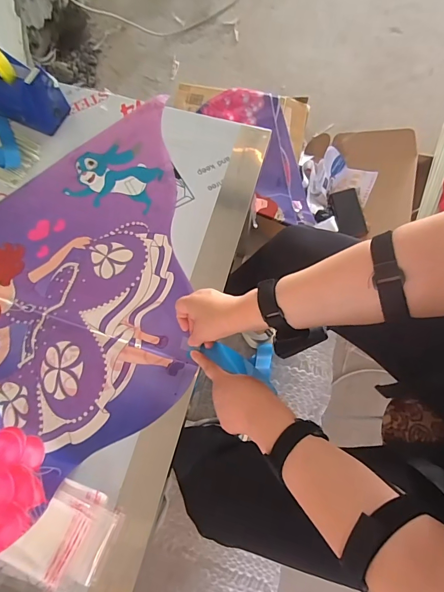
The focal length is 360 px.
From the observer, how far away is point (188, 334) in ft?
1.83

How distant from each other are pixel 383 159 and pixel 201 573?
3.960 ft

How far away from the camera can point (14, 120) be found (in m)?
0.69

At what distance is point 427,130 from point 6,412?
1417 mm

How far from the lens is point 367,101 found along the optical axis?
124.7 cm

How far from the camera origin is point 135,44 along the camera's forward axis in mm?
1324

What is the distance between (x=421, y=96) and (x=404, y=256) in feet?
3.94

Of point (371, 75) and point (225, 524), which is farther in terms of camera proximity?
point (371, 75)

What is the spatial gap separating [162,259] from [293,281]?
264mm

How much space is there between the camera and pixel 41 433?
1.686 ft

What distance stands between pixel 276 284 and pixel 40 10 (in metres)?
1.27

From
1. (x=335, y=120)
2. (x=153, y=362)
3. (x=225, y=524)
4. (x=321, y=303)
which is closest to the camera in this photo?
(x=321, y=303)

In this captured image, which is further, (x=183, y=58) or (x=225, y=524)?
(x=183, y=58)

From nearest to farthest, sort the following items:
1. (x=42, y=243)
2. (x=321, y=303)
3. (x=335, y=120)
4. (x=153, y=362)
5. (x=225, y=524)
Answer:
(x=321, y=303) → (x=225, y=524) → (x=153, y=362) → (x=42, y=243) → (x=335, y=120)

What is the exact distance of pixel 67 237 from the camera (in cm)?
61.9

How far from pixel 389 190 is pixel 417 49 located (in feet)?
1.83

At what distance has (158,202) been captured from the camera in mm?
640

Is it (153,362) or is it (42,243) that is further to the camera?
(42,243)

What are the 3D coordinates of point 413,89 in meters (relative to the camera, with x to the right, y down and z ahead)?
(0.624, -0.668, 1.264)

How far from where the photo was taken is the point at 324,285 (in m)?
0.40

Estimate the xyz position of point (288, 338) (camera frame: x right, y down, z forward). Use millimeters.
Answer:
(82, 56, 456)

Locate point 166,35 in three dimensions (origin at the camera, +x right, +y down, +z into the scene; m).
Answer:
(-0.192, -0.876, 1.310)

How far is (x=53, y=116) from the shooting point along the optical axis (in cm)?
66.1
